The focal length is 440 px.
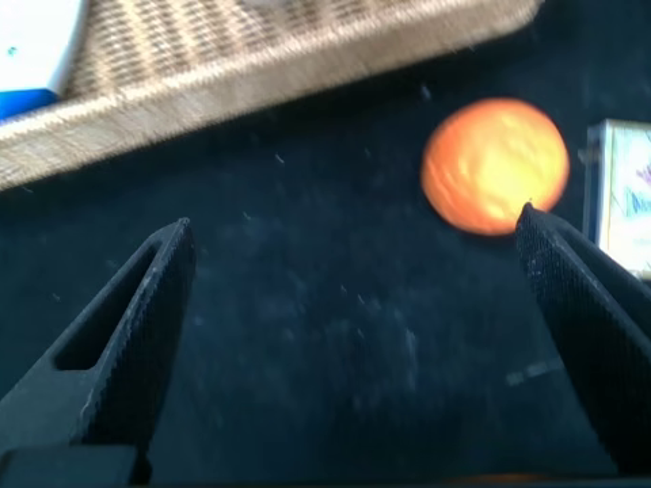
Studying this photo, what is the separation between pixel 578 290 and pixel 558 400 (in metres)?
0.24

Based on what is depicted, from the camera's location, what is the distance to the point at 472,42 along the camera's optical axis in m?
0.29

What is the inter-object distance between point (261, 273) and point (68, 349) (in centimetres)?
19.5

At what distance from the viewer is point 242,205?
0.903 ft

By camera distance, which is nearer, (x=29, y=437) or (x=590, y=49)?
(x=29, y=437)

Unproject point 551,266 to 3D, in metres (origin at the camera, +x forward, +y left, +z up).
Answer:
(0.102, -0.052, -0.005)

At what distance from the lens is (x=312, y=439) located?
0.899 ft

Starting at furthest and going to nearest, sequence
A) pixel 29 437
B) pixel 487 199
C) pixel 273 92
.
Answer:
1. pixel 273 92
2. pixel 487 199
3. pixel 29 437

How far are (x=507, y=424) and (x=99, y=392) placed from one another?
28.3cm

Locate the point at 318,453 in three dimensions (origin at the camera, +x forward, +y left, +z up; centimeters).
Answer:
(27.4, 0.5, -13.1)

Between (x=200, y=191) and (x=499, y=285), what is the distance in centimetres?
20.3

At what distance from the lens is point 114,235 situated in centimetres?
26.7

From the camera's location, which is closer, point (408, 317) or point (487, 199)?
point (487, 199)

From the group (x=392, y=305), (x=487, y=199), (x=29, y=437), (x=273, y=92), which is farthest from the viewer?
(x=392, y=305)

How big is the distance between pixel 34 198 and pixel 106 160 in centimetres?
4.9

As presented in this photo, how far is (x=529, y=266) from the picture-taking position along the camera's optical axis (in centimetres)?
11.3

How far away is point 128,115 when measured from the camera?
0.22 m

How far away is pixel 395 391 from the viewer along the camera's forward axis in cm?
28.1

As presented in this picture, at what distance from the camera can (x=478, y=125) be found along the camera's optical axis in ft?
0.76

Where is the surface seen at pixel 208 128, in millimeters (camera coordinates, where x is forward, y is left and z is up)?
(275, 74, 73)

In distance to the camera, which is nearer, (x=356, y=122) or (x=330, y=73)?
(x=330, y=73)

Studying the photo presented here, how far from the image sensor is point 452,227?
0.29m

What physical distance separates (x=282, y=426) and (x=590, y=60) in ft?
1.05
